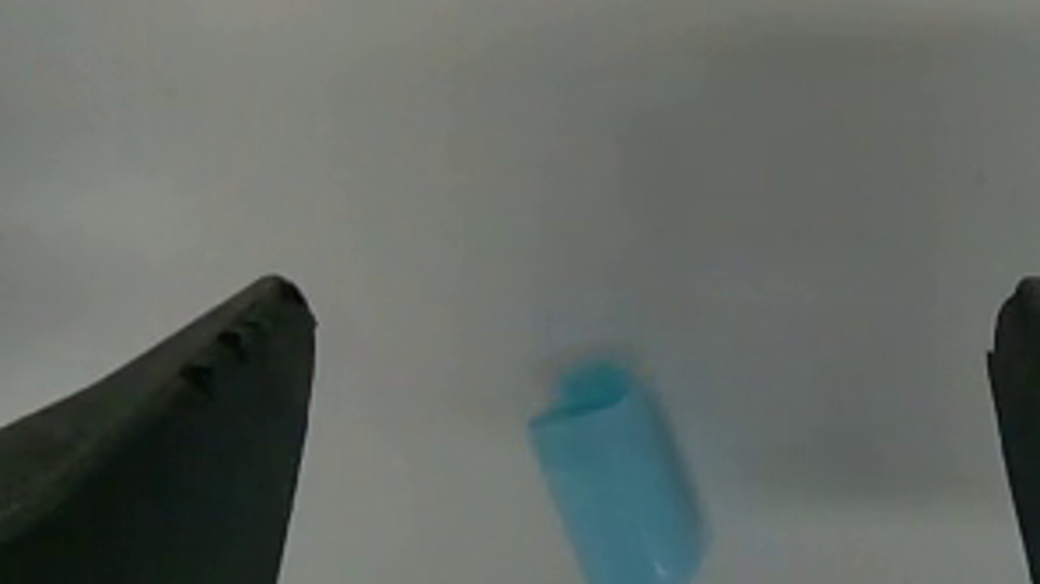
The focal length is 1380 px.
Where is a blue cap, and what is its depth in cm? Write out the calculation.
Pixel: (614, 484)
Edges: (555, 501), (680, 456)
Size in pixels = sqrt((680 - 555)**2 + (501 - 456)**2) = 133 px
Real size ~ 2.5 cm
Distance from the camera = focal length * real size / size in pixels = 1380 * 2.5 / 133 = 25.9 cm
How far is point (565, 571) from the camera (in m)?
0.28
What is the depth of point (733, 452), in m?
0.27
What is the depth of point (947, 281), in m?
0.25
